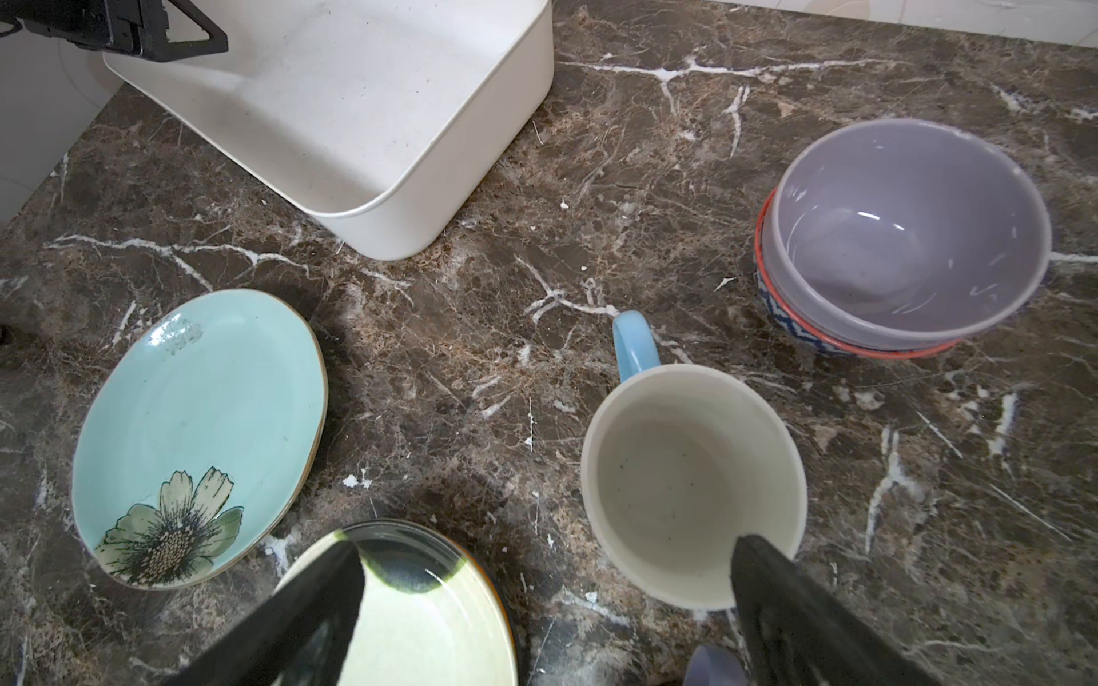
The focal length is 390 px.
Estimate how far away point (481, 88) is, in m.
0.265
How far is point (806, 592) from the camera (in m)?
0.072
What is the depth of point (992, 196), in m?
0.191
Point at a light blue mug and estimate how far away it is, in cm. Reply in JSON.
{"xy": [692, 470], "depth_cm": 23.6}
